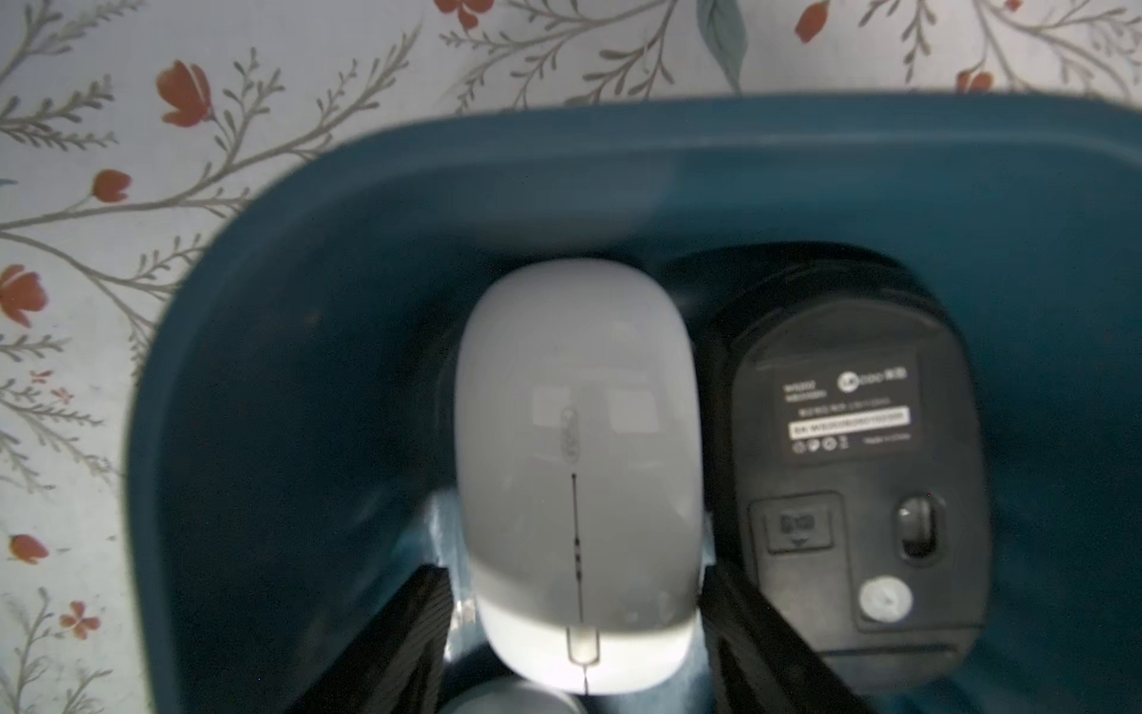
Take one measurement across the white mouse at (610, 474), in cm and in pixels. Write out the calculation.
Actual size ≈ 5.4 cm
Edges: (458, 483), (700, 470)
Size in the image = √((700 − 458)² + (483 − 470)²) = 242 px
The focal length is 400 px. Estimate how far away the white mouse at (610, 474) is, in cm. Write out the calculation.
Depth = focal length × actual size ÷ size in the image = 400 × 5.4 ÷ 242 = 8.9 cm
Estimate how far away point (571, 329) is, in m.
0.087
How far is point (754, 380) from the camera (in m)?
0.085
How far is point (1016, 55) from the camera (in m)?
0.106
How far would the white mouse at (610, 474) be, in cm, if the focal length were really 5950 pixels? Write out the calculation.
Depth = focal length × actual size ÷ size in the image = 5950 × 5.4 ÷ 242 = 132.8 cm
